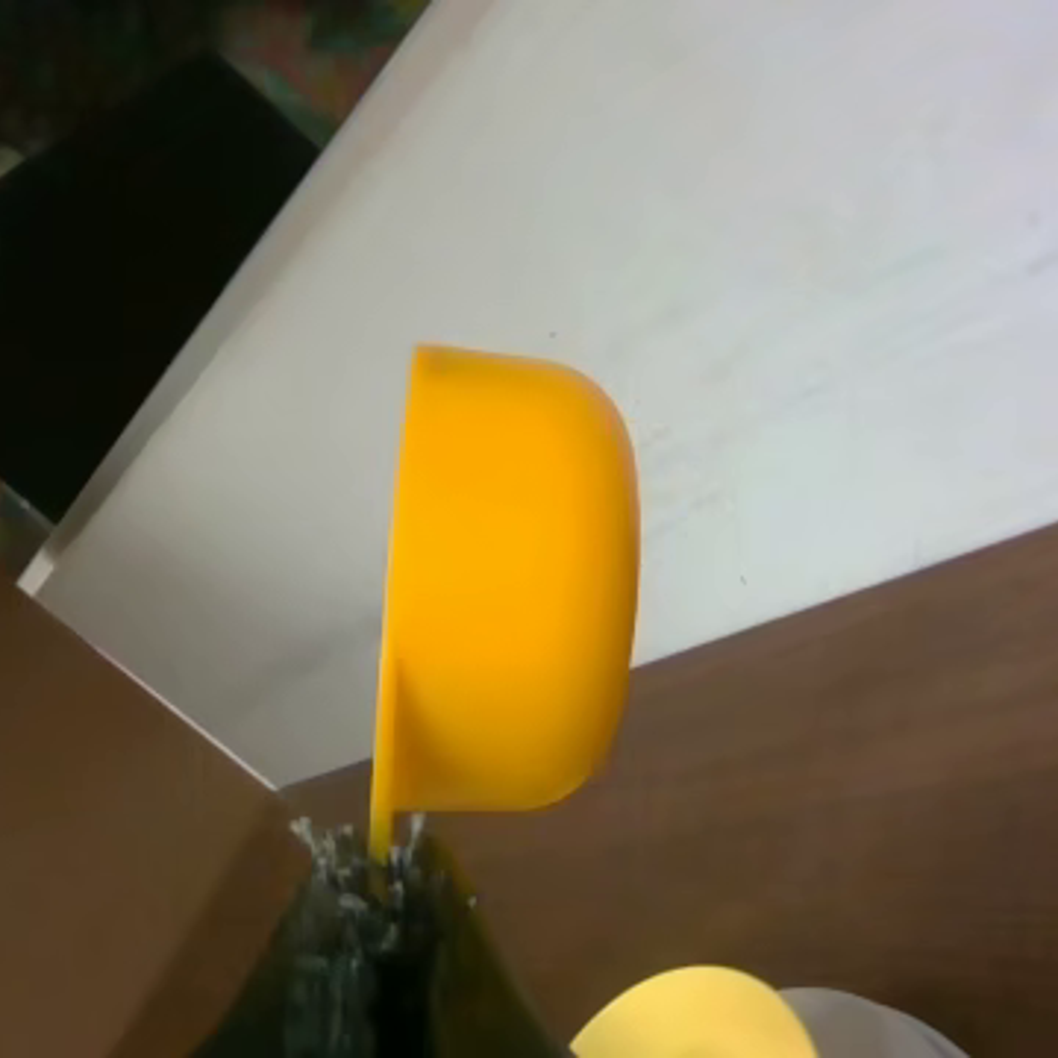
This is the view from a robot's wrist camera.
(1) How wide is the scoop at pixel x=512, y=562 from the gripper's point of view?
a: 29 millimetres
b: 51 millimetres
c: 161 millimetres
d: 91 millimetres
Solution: a
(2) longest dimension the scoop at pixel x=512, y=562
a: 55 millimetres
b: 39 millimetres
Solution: a
